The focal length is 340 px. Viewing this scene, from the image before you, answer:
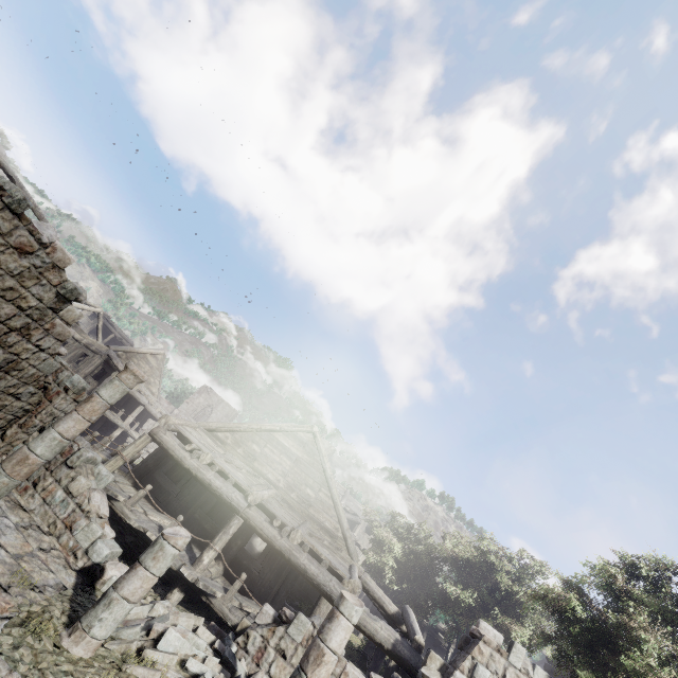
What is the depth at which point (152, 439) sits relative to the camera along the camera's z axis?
12.3 metres

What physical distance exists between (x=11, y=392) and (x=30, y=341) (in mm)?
1603

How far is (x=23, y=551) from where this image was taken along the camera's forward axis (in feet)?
23.4

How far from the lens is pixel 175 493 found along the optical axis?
13.1 m

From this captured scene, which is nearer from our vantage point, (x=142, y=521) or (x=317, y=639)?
(x=317, y=639)

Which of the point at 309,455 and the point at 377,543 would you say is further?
the point at 377,543

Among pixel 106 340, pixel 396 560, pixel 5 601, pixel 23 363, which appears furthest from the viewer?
pixel 106 340

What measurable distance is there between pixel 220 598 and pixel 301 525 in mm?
3059

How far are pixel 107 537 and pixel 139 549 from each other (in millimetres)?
3887

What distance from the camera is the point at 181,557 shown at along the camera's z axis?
10195 mm

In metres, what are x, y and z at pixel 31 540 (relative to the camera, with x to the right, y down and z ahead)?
(-6.91, 4.53, 7.62)

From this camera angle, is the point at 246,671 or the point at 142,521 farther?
the point at 142,521

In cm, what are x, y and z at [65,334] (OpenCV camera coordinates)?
(-714, -12, 884)

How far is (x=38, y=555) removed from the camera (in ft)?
24.3

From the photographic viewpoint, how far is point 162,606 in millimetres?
8016

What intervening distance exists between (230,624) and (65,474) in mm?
6171

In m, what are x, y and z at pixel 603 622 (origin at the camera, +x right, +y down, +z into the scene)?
(7.78, 8.34, 9.98)

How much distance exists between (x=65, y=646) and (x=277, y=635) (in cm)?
431

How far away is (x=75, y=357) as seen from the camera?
24672 mm

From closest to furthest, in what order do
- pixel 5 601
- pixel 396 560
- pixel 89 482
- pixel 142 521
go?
pixel 5 601, pixel 89 482, pixel 142 521, pixel 396 560

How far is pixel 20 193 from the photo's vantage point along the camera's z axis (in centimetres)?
646

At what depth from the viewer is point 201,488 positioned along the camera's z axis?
44.0ft

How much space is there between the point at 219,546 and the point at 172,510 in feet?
11.5
